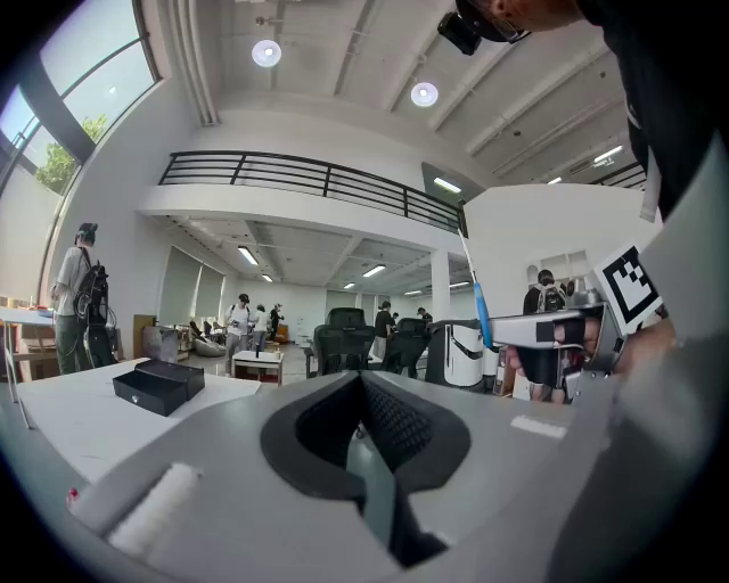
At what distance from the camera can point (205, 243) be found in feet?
11.609

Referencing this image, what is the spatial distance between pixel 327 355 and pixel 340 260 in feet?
10.811

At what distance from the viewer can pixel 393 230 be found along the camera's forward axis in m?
2.781

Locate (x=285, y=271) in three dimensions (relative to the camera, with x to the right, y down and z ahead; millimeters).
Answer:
(-2738, -635, 5947)

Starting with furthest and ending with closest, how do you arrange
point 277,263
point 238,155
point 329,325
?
point 277,263
point 238,155
point 329,325

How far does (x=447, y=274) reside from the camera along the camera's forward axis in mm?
3075

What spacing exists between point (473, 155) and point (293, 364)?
7.699m

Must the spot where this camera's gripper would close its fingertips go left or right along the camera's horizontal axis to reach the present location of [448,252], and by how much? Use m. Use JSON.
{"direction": "right", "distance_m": 1.726}

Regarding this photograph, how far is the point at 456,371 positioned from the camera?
2.065 metres

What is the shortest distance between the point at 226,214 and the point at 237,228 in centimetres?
90.6

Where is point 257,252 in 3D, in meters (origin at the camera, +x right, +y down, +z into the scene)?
(-2.630, -0.945, 3.989)

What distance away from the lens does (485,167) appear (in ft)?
13.369

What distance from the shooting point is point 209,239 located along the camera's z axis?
11.006 feet

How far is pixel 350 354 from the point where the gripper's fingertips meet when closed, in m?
1.464

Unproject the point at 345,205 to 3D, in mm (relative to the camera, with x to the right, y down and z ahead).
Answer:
(-238, -1321, 2558)

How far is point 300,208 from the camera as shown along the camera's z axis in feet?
7.676

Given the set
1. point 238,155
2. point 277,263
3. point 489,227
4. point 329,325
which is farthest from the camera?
point 277,263

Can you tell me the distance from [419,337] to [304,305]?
5.384 meters

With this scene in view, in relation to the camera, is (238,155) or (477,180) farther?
(477,180)

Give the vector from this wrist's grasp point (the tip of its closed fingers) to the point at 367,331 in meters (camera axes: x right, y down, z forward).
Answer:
(0.049, 0.322, 1.363)

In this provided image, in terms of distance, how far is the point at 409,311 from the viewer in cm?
605.6

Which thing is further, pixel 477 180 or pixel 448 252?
pixel 477 180

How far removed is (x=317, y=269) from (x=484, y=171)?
6242 mm

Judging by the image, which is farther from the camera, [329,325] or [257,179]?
[257,179]

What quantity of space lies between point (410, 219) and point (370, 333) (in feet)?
7.586

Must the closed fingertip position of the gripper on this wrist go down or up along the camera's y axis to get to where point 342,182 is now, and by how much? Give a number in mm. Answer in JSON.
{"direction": "up", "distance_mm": 1972}

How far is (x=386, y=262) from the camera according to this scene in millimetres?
4678
